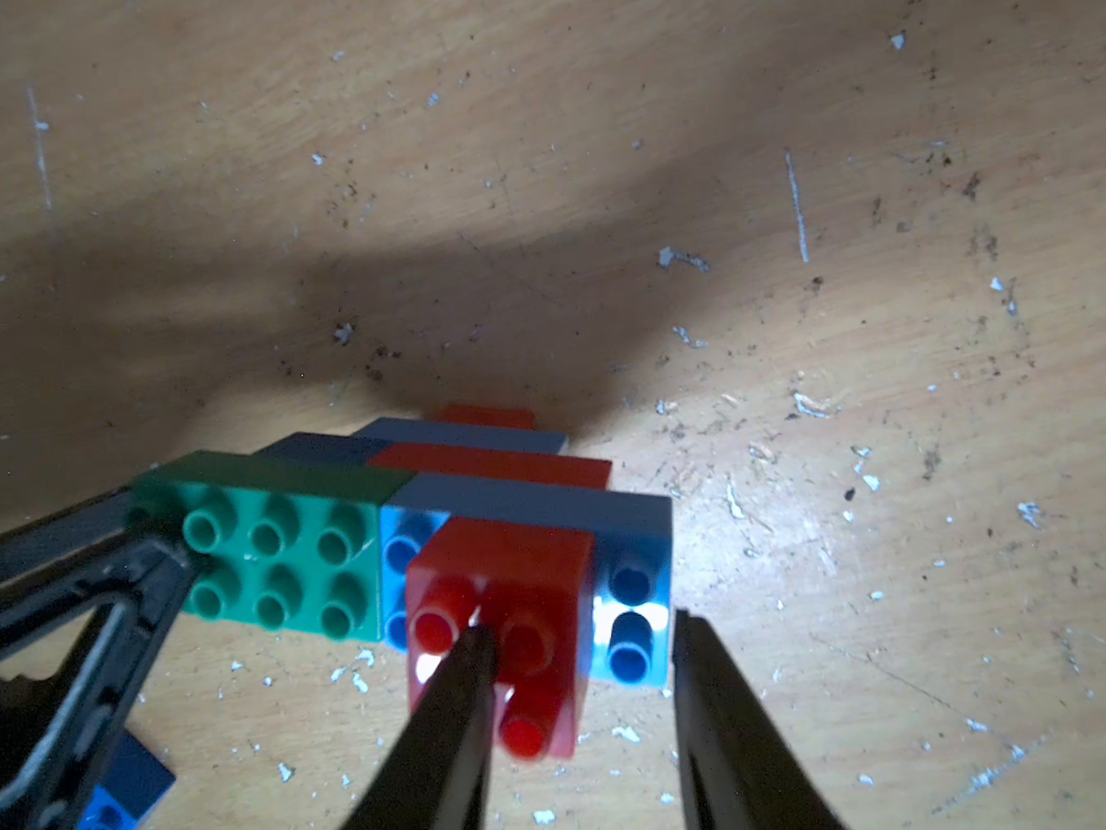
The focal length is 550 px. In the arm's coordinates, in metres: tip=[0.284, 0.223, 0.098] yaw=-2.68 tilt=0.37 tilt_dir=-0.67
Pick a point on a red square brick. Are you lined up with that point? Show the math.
Red square brick: pixel (508, 574)
Spot straight below the gripper: (574, 651)
Offset right in the image ≈ -0.011 m
Offset up in the image ≈ 0.014 m
Image right, in the arm's axes = (cos(yaw), sin(yaw)) = (cos(-2.68), sin(-2.68)) = (-0.895, -0.445)
Image up, in the arm's axes = (-sin(yaw), cos(yaw)) = (0.445, -0.895)
Move = offset right · image right + offset up · image up = -0.011 · (-0.895, -0.445) + 0.014 · (0.445, -0.895) = (0.016, -0.008) m
New position = tip + move = (0.284, 0.223) + (0.016, -0.008) = (0.300, 0.215) m
Distance to move = √(0.016² + (-0.008)²) = 0.018 m
Lined up (within 0.02 m)? 0.018 < 0.02, so yes
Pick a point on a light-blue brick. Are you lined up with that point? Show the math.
Light-blue brick: pixel (634, 590)
Spot straight below the gripper: (574, 651)
Offset right in the image ≈ 0.009 m
Offset up in the image ≈ 0.004 m
Image right, in the arm's axes = (cos(yaw), sin(yaw)) = (cos(-2.68), sin(-2.68)) = (-0.895, -0.445)
Image up, in the arm's axes = (-sin(yaw), cos(yaw)) = (0.445, -0.895)
Move = offset right · image right + offset up · image up = 0.009 · (-0.895, -0.445) + 0.004 · (0.445, -0.895) = (-0.006, -0.008) m
New position = tip + move = (0.284, 0.223) + (-0.006, -0.008) = (0.278, 0.215) m
Distance to move = √((-0.006)² + (-0.008)²) = 0.010 m
Lined up (within 0.02 m)? 0.010 < 0.02, so yes
